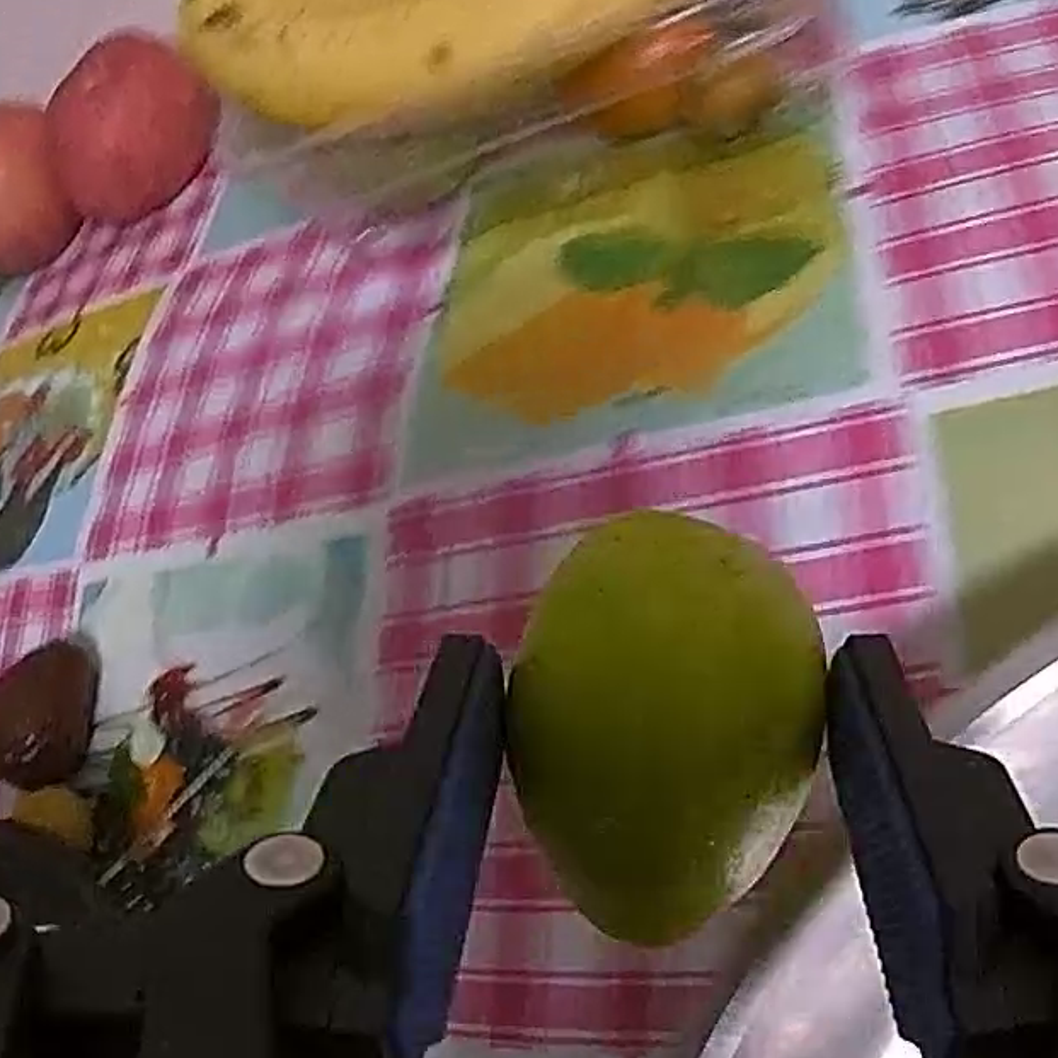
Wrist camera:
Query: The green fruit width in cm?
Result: 3.5 cm
